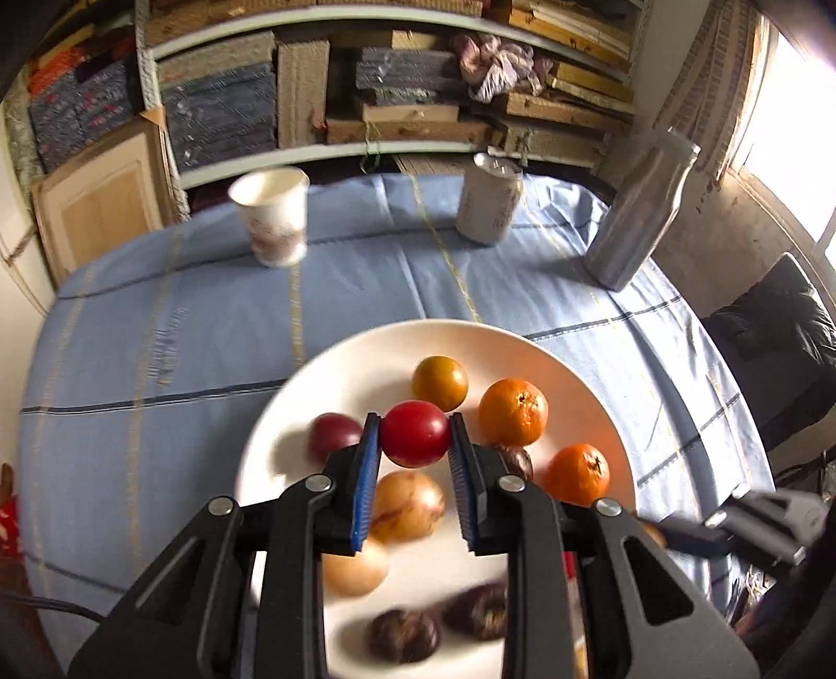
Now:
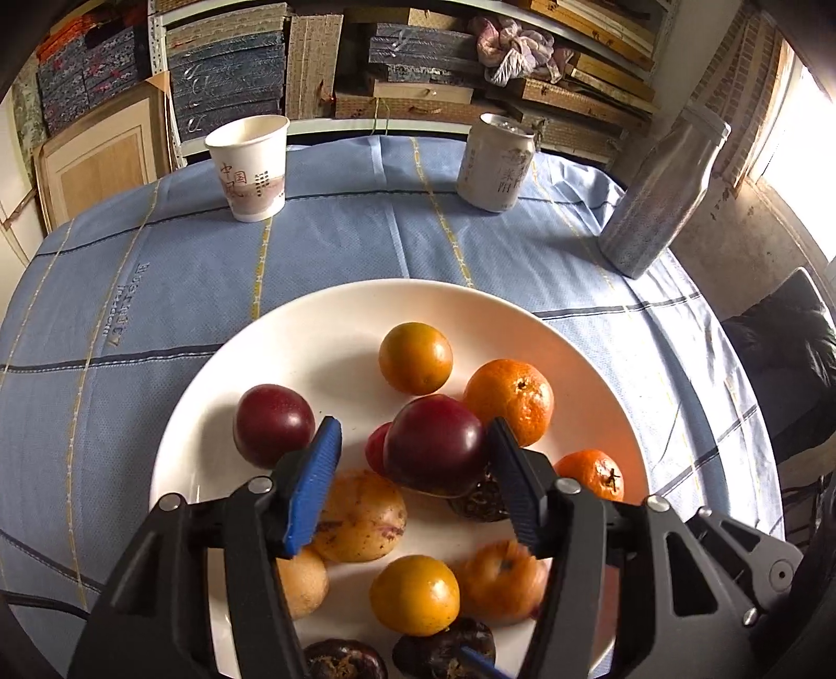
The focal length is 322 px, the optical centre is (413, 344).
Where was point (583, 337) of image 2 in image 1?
[572, 350]
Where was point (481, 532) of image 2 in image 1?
hidden
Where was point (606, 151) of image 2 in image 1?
[590, 155]
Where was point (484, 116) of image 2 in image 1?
[475, 156]
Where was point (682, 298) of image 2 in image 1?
[663, 303]
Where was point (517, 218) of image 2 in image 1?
[510, 247]
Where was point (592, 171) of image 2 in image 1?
[576, 190]
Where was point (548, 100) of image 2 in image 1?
[532, 112]
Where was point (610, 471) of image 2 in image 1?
[595, 459]
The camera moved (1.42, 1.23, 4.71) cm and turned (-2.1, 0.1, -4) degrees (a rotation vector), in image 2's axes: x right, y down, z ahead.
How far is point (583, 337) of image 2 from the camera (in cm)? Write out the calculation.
In image 1: (572, 350)
Lens distortion: too large to triangulate
Depth ≈ 22.9 cm
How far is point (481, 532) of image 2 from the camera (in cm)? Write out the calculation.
In image 1: hidden, so can't triangulate
Depth ≈ 14.0 cm
